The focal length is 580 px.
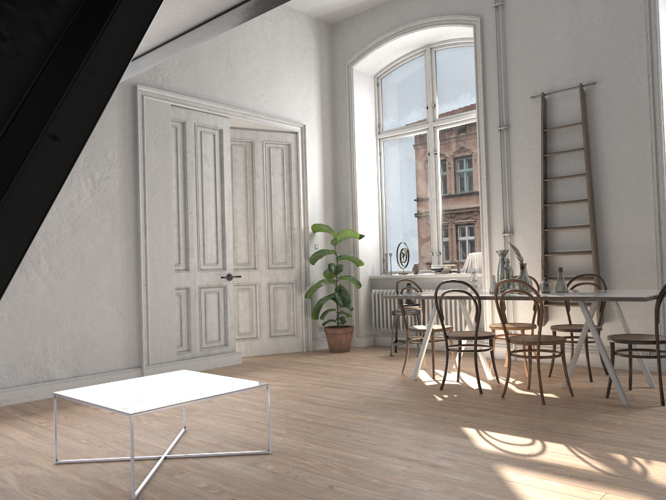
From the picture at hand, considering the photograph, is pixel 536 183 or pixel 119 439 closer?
pixel 119 439

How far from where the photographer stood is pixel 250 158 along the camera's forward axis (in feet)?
23.6

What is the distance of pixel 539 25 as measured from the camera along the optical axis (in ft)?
19.8

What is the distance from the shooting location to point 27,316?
491cm

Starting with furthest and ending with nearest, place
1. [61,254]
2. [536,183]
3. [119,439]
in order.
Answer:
[536,183] > [61,254] > [119,439]

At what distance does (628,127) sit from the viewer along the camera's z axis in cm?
548

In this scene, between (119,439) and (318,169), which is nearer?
(119,439)

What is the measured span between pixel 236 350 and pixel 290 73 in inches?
140

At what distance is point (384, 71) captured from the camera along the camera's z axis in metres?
7.98

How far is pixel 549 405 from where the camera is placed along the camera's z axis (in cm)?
416

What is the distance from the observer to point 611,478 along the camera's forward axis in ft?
8.96

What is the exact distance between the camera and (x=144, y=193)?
227 inches

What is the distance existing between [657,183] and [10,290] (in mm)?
5776

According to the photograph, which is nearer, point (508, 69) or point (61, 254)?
point (61, 254)

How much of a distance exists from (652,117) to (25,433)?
576cm

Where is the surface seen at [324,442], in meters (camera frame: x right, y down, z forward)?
(-0.05, 1.12, 3.44)

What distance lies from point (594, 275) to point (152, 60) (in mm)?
4227

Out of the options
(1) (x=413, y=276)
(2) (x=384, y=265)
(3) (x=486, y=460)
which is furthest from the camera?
(2) (x=384, y=265)

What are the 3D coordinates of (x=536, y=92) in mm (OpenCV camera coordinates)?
(2140, -1706, 6072)

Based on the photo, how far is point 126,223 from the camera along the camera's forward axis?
5.62 m

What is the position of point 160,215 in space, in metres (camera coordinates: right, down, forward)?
(-1.77, -0.40, 5.90)

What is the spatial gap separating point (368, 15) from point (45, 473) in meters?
6.55

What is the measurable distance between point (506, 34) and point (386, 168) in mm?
2396
